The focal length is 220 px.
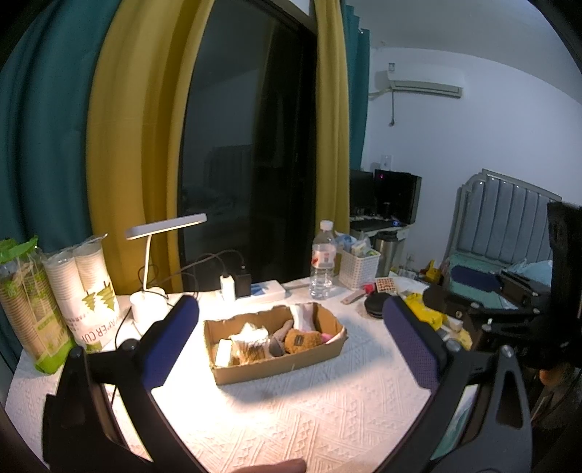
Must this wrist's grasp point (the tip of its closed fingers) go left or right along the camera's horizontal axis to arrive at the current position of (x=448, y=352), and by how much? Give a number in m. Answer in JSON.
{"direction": "right", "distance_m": 0.062}

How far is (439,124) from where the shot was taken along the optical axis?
164.1cm

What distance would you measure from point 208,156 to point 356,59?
1.568m

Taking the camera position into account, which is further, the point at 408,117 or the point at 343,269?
the point at 408,117

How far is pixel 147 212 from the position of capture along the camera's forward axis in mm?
587

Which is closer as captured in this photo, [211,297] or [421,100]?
[211,297]

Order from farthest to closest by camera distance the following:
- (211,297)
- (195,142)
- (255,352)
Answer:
(195,142), (211,297), (255,352)

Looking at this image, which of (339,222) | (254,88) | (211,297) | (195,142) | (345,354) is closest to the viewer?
(345,354)

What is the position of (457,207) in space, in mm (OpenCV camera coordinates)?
(1644, -267, 1706)

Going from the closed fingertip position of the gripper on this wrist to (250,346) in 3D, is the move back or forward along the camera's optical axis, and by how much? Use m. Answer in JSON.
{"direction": "forward", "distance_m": 0.218}

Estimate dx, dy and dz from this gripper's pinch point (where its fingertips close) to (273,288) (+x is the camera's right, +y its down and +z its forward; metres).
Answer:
(-0.044, 0.117, 0.498)

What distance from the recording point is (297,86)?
110.6cm

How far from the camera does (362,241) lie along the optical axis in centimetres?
66.6

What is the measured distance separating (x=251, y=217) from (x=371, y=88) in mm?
2031

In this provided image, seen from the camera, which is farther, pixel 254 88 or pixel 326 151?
pixel 326 151

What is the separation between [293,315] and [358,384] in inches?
8.06

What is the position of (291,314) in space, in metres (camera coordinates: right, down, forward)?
(0.006, 0.176, 0.474)

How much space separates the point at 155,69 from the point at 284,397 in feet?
2.832

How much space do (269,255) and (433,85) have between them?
224.1 cm

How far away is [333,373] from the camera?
36.6cm

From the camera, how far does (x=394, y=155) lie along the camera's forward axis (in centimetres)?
200.0

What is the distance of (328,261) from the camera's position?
0.583 metres

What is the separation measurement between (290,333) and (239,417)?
195mm

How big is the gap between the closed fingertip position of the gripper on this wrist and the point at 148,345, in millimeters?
85

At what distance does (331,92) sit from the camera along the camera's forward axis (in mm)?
1009

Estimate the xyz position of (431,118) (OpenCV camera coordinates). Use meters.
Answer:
(1.435, -1.176, 1.670)

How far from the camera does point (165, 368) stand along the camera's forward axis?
0.070 meters
